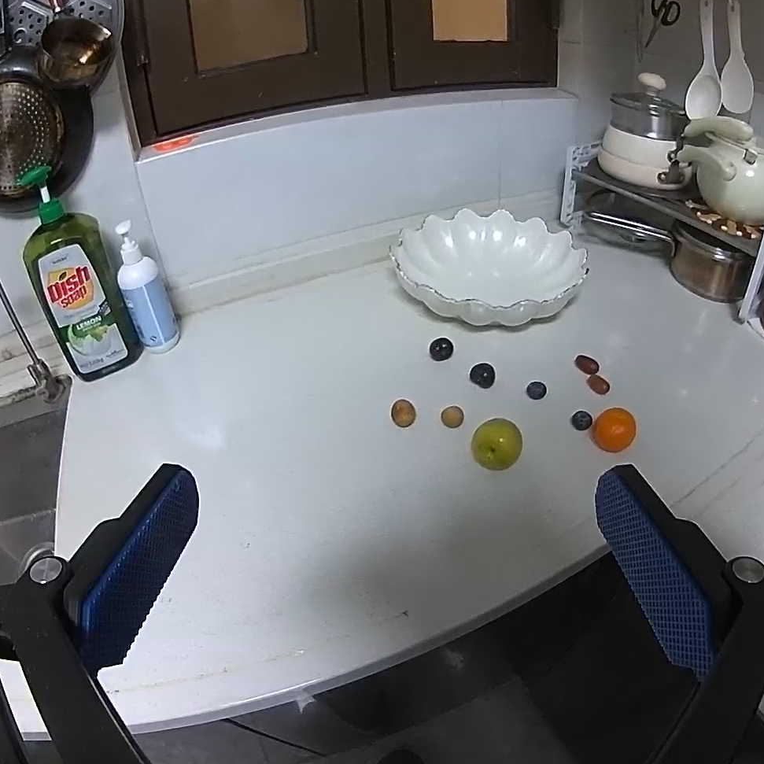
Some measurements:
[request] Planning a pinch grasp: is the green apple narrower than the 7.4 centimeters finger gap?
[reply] yep
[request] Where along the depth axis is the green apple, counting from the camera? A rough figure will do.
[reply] 43 centimeters
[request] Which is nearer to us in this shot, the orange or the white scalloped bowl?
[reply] the orange
